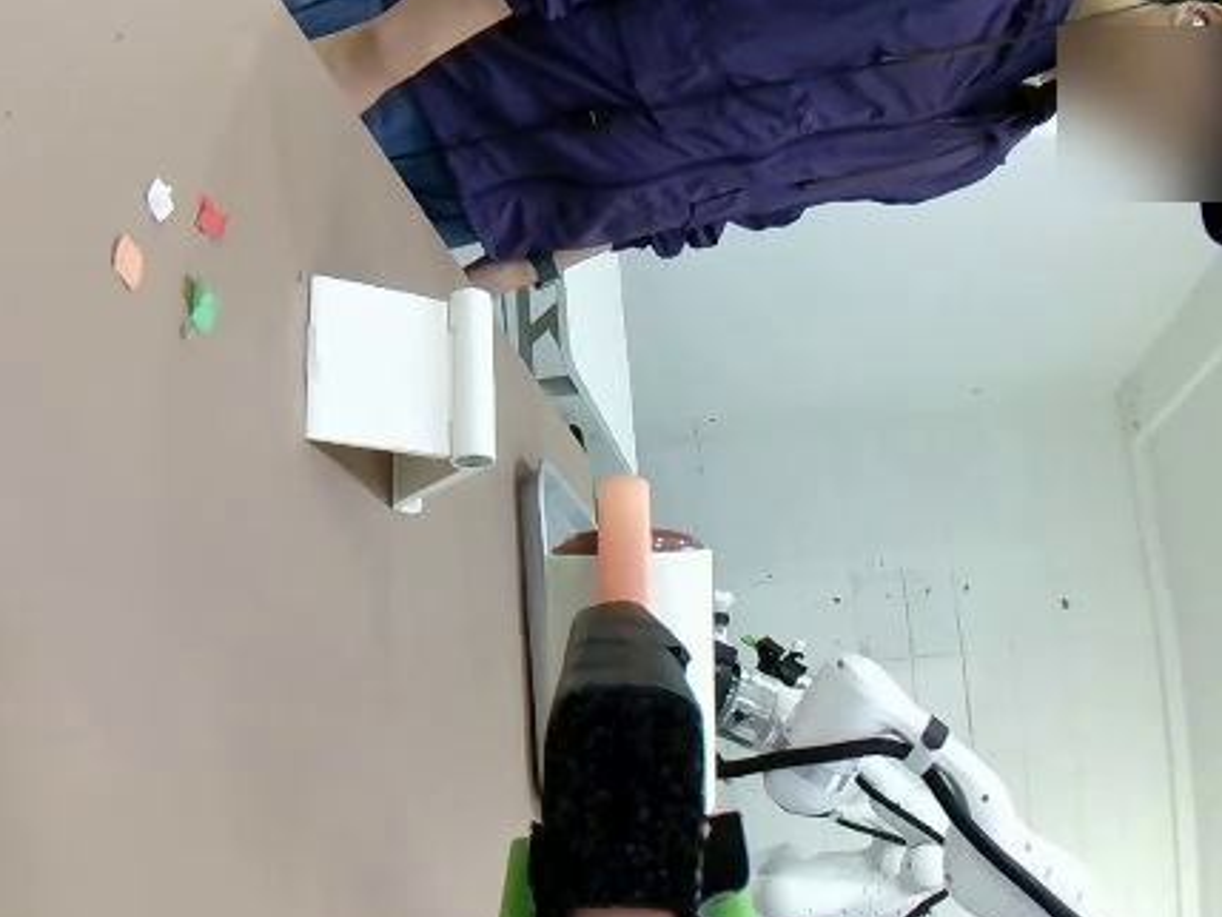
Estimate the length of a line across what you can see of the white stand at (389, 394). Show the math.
True size ~ 10.7 cm
Opposite edges: (309, 392), (494, 398)
Apparent size = sqrt((494 - 309)**2 + (398 - 392)**2) = 185 px
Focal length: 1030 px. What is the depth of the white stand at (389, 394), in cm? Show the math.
Distance from the camera = focal length * true size / apparent size = 1030 * 10.7 / 185 = 59.6 cm
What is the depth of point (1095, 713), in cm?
361.4
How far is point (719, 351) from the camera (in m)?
3.876
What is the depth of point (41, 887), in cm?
30.7
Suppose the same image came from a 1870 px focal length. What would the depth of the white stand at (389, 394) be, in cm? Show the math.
Distance from the camera = focal length * true size / apparent size = 1870 * 10.7 / 185 = 108.2 cm
